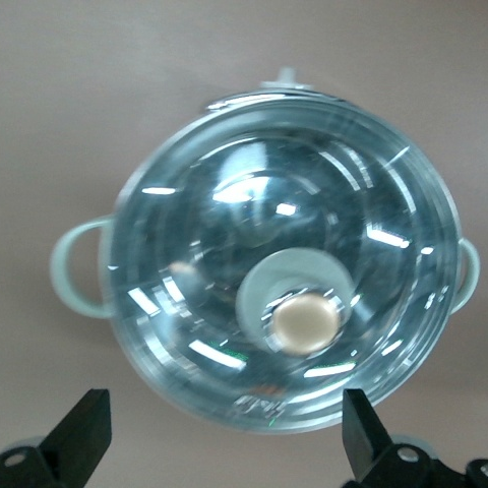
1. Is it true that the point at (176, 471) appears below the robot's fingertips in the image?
yes
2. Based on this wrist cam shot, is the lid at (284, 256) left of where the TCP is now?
no
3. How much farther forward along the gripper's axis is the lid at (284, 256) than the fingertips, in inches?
roughly 2.9 inches
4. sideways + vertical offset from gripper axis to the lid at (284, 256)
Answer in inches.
right: 1.1 inches and up: 2.0 inches
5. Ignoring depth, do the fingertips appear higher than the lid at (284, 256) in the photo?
no
